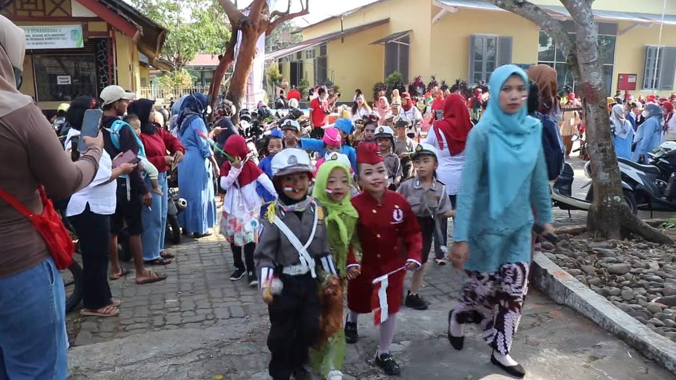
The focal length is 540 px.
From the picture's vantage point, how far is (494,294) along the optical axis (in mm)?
3656

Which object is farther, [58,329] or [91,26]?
[91,26]

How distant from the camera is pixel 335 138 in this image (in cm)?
612

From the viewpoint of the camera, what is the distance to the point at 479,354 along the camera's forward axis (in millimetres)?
3881

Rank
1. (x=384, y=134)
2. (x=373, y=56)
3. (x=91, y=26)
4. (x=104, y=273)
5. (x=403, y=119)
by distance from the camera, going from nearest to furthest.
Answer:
1. (x=104, y=273)
2. (x=384, y=134)
3. (x=403, y=119)
4. (x=91, y=26)
5. (x=373, y=56)

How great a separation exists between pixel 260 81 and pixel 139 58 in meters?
6.96

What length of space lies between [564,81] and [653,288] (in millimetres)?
20870

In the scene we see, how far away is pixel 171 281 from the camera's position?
5.66 m

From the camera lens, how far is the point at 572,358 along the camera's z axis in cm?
378

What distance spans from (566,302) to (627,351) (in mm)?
883

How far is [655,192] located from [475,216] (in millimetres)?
5801

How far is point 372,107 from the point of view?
65.5 ft

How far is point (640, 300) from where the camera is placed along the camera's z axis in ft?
14.8

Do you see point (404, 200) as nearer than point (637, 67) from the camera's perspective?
Yes

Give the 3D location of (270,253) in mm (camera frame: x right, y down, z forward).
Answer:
(-405, 380, 3234)

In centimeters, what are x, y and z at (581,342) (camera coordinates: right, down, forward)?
(182, 114, 402)

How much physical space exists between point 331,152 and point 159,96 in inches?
766

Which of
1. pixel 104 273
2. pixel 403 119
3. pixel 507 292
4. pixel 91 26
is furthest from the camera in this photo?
pixel 91 26

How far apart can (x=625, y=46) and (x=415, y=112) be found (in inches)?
642

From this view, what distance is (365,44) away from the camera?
2445 cm

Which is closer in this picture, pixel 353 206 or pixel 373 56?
pixel 353 206

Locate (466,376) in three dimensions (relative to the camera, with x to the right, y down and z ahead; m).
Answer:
(0.86, 1.24, 3.58)

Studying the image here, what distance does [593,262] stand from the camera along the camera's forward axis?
5.33m
